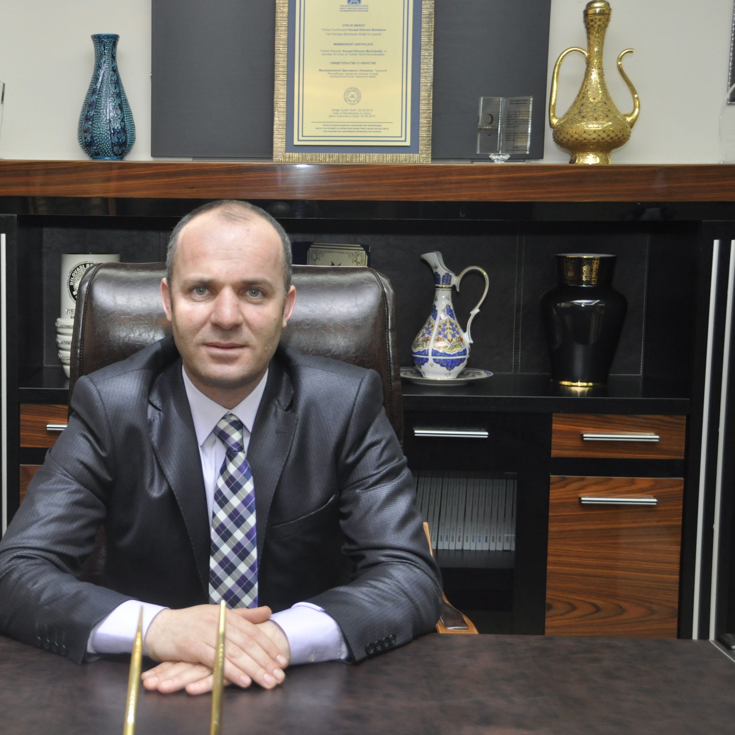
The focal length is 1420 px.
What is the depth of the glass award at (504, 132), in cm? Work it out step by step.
Opposite edges: (502, 96), (502, 161)
True size ≈ 14.2 cm
Size in pixels = 161 - 96 = 65 px
Distance = focal length * true size / size in pixels = 1420 * 14.2 / 65 = 310.2 cm
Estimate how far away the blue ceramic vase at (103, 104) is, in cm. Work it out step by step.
Opposite edges: (106, 33), (106, 160)
True size ≈ 28.3 cm
Size in pixels = 160 - 33 = 127 px
Distance = focal length * true size / size in pixels = 1420 * 28.3 / 127 = 316.4 cm
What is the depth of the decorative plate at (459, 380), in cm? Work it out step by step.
Opposite edges: (399, 373), (492, 375)
True size ≈ 21.4 cm
Size in pixels = sqrt((492 - 399)^2 + (375 - 373)^2) = 93 px
Distance = focal length * true size / size in pixels = 1420 * 21.4 / 93 = 326.8 cm
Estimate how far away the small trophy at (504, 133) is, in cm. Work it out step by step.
Opposite edges: (502, 97), (502, 161)
True size ≈ 14.3 cm
Size in pixels = 161 - 97 = 64 px
Distance = focal length * true size / size in pixels = 1420 * 14.3 / 64 = 317.3 cm
